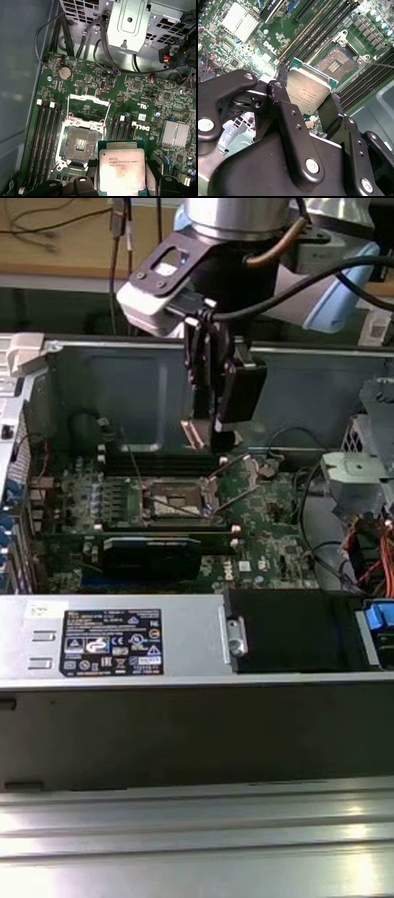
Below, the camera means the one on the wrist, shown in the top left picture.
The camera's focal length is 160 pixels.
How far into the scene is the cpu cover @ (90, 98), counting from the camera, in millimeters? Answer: Approximately 281mm.
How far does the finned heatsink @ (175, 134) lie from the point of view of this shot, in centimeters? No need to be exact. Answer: Approximately 29cm.
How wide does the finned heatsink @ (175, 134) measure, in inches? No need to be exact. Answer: Approximately 2in.
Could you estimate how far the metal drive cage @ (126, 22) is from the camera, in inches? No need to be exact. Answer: Approximately 8in.
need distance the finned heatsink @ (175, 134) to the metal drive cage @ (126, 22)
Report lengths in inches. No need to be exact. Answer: Approximately 8in.
